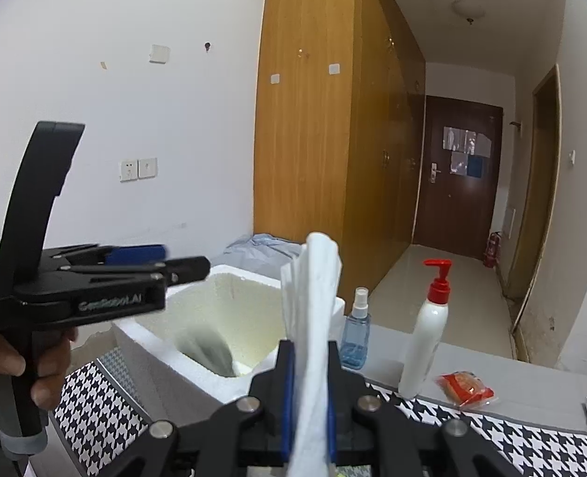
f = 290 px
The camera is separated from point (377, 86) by 1.6 meters.
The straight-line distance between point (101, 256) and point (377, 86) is 1.8 meters.
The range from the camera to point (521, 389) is 0.3 meters.
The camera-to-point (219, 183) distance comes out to 1.5 meters.
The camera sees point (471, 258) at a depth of 3.2 meters.
